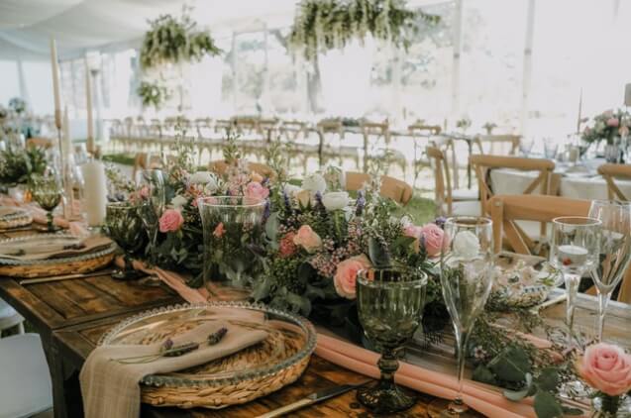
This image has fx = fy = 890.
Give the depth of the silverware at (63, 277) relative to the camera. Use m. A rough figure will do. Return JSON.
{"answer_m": 1.7}

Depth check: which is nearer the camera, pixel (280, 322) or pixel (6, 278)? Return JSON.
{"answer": "pixel (280, 322)"}

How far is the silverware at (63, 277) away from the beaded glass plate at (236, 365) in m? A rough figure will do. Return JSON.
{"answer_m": 0.6}

